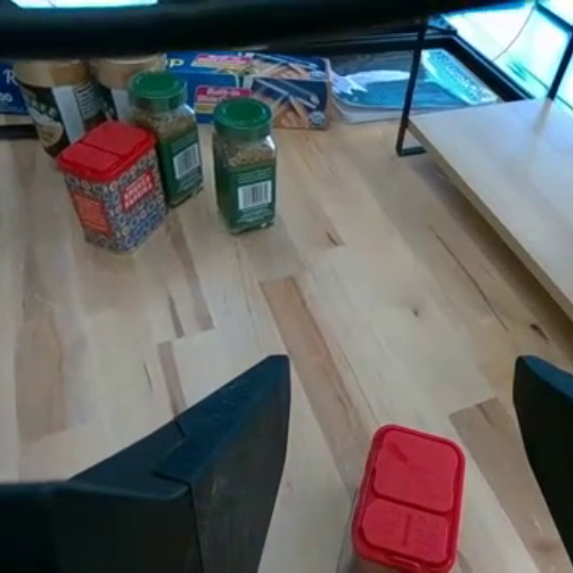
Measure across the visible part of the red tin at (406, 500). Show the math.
Actual span ≈ 5.1 cm
Edges: (356, 496), (462, 505)
Span in pixels = √((462 - 356)² + (505 - 496)²) = 106 px
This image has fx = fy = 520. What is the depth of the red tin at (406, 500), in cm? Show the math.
Depth = focal length × actual span / span in pixels = 520 × 5.1 / 106 = 25.0 cm
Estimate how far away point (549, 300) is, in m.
0.453
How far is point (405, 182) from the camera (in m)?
0.539
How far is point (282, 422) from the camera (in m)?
0.096
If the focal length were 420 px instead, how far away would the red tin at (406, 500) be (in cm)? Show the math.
Depth = focal length × actual span / span in pixels = 420 × 5.1 / 106 = 20.2 cm
